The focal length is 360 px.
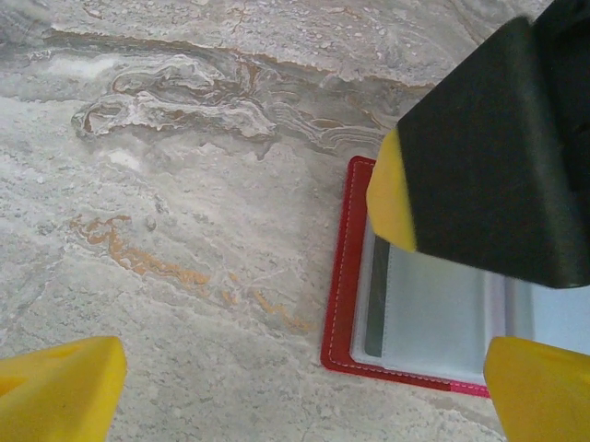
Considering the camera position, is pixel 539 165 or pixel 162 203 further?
pixel 162 203

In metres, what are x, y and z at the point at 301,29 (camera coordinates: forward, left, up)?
(0.220, -0.001, 0.118)

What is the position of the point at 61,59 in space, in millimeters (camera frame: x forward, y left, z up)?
(199, 132, 90)

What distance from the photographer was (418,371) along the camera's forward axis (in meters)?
0.161

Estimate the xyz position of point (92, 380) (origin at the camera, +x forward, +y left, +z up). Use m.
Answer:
(0.081, 0.047, -0.036)

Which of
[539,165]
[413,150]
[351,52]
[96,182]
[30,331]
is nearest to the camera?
[539,165]

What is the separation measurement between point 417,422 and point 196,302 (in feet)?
0.359

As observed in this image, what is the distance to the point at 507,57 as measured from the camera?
0.258ft

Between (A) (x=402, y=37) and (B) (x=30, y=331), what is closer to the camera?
(B) (x=30, y=331)

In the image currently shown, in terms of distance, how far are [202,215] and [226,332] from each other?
0.057 m

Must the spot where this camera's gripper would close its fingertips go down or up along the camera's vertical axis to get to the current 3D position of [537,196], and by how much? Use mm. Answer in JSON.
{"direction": "up", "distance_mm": 40}

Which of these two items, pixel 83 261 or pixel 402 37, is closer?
pixel 83 261

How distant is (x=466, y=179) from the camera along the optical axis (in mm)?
85

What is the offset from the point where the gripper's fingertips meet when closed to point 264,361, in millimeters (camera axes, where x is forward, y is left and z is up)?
(64, 17, -26)

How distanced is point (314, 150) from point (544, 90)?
124 mm

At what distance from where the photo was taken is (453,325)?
6.64 inches

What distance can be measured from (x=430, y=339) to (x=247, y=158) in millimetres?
125

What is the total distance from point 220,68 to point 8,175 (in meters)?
0.121

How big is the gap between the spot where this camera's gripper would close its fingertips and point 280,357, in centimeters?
7.1

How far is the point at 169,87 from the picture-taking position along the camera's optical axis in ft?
0.651

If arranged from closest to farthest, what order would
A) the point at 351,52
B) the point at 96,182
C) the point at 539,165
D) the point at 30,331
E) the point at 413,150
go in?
the point at 539,165 < the point at 413,150 < the point at 30,331 < the point at 96,182 < the point at 351,52

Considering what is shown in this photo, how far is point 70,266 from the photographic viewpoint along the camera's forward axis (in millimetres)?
163

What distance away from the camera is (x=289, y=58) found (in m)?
0.212

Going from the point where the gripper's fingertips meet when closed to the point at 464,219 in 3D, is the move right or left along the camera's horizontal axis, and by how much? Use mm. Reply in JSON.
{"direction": "right", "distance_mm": 38}

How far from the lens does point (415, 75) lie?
0.215 m

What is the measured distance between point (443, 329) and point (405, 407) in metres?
0.039

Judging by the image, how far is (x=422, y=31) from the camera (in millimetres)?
227
